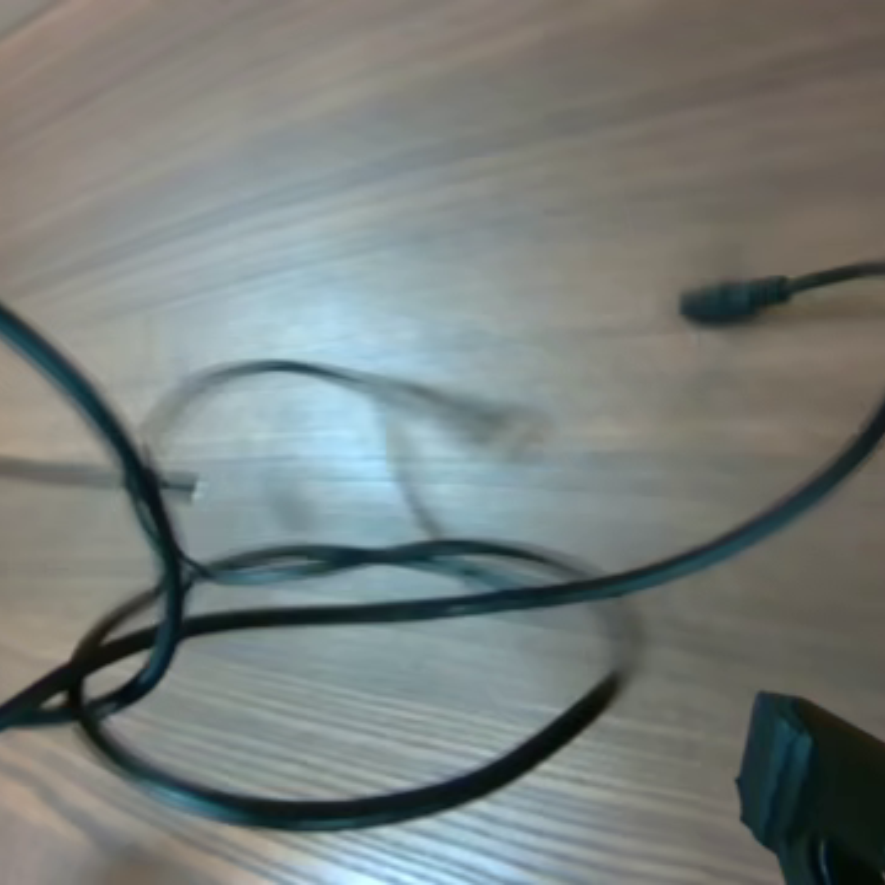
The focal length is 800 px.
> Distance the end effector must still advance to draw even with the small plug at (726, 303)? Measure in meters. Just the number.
0.258
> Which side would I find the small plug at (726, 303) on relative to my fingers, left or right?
right
